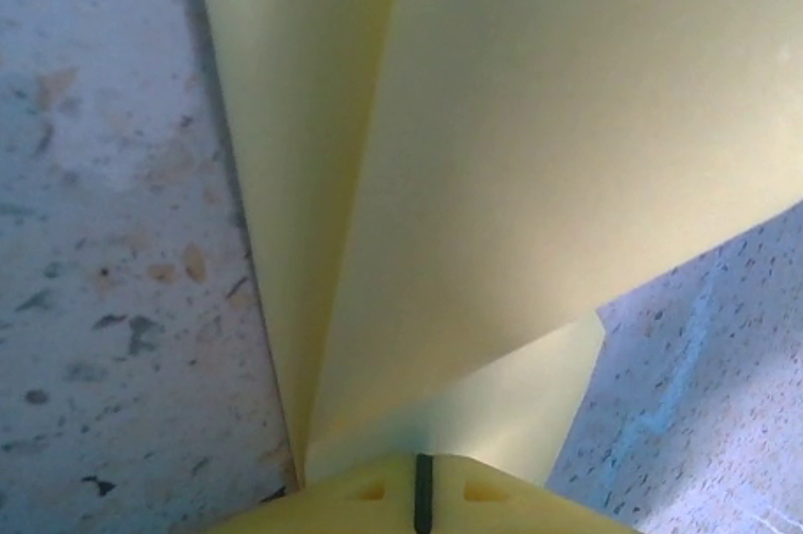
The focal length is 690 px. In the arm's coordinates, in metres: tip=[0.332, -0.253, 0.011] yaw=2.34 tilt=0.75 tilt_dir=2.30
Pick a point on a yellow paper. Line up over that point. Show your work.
Yellow paper: pixel (538, 55)
Where the gripper would land: (411, 478)
Error right in the picture ≈ 0.013 m
Error up in the picture ≈ 0.057 m
Picture right, in the arm's axes = (cos(yaw), sin(yaw)) = (cos(2.34), sin(2.34)) = (-0.696, 0.718)
Picture up, in the arm's axes = (-sin(yaw), cos(yaw)) = (-0.718, -0.696)
Move = error right × picture right + error up × picture up = 0.013 × (-0.696, 0.718) + 0.057 × (-0.718, -0.696) = (-0.050, -0.030) m
Goal = tip + move = (0.332, -0.253) + (-0.050, -0.030) = (0.282, -0.283) m
Distance to move = √((-0.050)² + (-0.030)²) = 0.058 m
Already lined up (within 0.02 m)? 0.058 ≥ 0.02, so no
